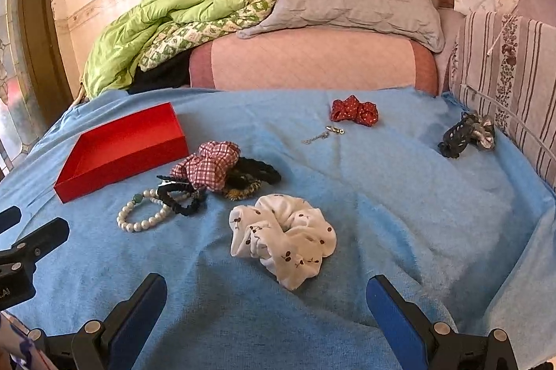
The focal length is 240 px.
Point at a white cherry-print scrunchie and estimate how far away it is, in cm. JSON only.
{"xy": [282, 237], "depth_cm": 15.4}
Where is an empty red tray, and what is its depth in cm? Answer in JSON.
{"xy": [85, 186], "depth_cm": 29.7}
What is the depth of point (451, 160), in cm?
29.2
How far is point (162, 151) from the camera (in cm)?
33.2
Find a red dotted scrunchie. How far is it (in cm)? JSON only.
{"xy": [353, 110], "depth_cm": 38.2}
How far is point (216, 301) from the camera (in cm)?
17.2
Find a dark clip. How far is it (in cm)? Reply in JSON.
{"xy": [465, 133], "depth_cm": 30.7}
